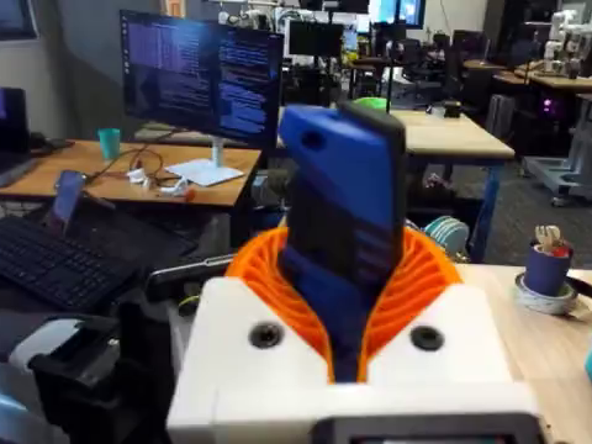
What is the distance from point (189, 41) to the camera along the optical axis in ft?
4.652

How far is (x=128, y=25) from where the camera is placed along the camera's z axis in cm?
149.1

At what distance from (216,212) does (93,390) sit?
3.480 feet

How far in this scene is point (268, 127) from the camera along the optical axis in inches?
55.04

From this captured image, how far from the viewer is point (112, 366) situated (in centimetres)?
33.2

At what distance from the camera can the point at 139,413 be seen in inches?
13.12

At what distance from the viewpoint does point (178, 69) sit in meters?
1.467

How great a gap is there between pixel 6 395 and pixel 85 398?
0.099 meters

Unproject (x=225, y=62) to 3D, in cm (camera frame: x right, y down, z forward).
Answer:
(-21.4, -48.8, 139.0)

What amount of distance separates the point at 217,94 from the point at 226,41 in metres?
0.161

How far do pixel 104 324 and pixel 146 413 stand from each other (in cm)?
8.2

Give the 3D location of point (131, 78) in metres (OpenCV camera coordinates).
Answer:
(-0.549, -0.484, 1.556)

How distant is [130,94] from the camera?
1581 mm

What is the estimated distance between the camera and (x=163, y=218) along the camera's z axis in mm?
1381

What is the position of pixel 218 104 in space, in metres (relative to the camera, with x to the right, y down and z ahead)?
(-0.241, -0.373, 1.446)

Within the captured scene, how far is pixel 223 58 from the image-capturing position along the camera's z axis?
4.552 feet
